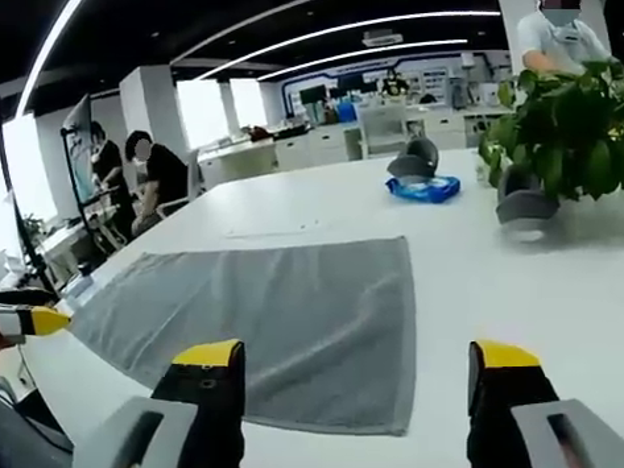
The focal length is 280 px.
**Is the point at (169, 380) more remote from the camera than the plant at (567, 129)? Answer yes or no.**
No

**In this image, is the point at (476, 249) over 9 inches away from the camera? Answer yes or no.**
Yes

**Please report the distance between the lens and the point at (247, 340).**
328 millimetres

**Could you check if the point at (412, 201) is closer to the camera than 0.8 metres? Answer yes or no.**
Yes

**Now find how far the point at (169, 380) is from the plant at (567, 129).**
501 millimetres

